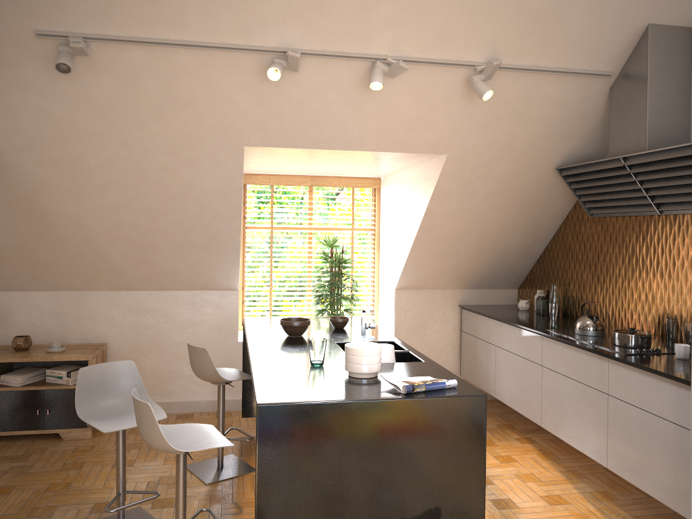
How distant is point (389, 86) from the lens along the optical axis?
3.81 m

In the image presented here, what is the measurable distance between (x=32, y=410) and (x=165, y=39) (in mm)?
3005

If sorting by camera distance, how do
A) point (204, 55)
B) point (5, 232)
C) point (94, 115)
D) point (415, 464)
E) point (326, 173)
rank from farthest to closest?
point (326, 173)
point (5, 232)
point (94, 115)
point (204, 55)
point (415, 464)

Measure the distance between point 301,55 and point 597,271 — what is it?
282 cm

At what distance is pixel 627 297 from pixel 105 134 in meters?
3.76

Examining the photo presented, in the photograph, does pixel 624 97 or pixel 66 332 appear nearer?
pixel 624 97

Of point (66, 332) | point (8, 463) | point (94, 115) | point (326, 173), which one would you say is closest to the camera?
point (94, 115)

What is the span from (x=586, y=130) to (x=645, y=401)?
6.49ft

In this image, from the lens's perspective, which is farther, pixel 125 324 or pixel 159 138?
pixel 125 324

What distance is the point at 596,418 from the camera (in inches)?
143

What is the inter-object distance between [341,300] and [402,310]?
0.62m

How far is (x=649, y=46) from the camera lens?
12.0 ft

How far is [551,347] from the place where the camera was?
13.6 feet

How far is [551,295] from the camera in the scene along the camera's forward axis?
16.8ft

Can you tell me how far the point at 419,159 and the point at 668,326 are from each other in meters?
2.06

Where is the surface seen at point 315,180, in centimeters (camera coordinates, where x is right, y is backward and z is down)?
(-30, -605, -54)

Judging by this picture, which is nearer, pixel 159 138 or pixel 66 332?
pixel 159 138

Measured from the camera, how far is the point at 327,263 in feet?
20.1

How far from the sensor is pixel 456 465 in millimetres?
2592

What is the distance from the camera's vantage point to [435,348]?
5.75 m

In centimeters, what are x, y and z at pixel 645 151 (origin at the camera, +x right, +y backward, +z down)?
(179, -358, -50)

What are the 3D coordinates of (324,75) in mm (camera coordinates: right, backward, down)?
(-135, -3688, -978)

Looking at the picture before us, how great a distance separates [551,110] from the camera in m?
4.12
